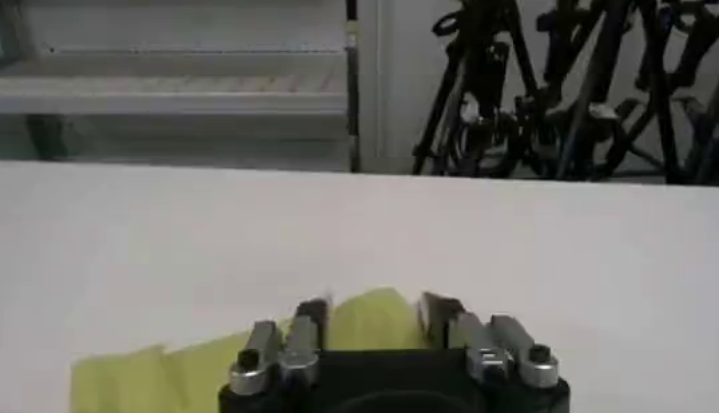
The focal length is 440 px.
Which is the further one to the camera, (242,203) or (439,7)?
(439,7)

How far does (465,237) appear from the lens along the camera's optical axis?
28.6 centimetres

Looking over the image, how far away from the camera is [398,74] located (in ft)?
4.153

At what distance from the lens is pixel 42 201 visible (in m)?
0.346

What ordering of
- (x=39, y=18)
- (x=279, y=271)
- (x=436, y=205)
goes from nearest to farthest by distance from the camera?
(x=279, y=271) → (x=436, y=205) → (x=39, y=18)

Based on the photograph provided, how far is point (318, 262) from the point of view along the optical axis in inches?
10.57

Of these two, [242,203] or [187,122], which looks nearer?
[242,203]

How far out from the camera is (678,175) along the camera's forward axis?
0.977 metres

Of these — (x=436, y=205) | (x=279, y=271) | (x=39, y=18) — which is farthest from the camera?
(x=39, y=18)

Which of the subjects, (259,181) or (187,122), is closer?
(259,181)

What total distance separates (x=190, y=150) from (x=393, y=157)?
58.8 cm

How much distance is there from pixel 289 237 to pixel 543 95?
0.775m

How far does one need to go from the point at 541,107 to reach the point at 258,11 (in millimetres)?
711

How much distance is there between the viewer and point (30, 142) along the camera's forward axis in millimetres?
1246

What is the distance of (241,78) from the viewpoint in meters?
0.959

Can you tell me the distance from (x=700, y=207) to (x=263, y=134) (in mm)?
1056

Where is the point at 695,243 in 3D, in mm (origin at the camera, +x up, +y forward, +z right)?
(-24, 273, 214)

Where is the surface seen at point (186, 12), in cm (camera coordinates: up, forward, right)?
(48.4, 112.4, -43.3)

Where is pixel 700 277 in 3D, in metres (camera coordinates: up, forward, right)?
(-0.040, 0.246, 0.196)

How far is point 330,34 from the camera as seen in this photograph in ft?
3.637

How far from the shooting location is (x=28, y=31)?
1.180 metres

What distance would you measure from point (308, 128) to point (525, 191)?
36.17 inches

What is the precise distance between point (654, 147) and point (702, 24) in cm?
31.1
